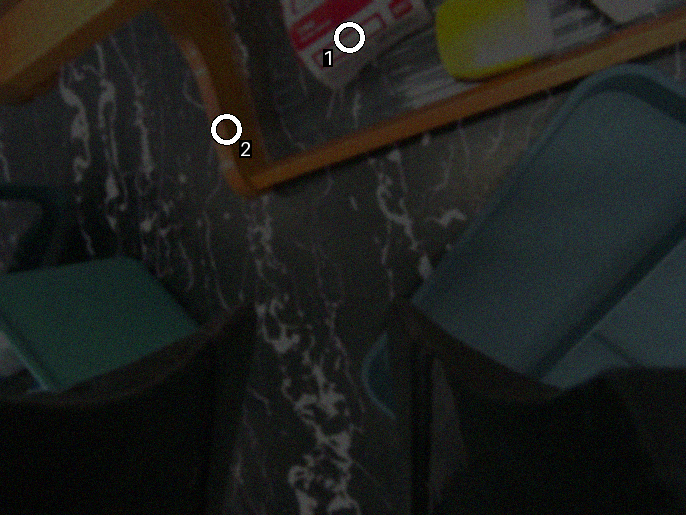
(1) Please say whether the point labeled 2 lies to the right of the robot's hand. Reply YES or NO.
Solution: NO
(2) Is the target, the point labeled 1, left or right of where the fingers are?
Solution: right
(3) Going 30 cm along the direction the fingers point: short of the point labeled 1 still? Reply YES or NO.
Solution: NO
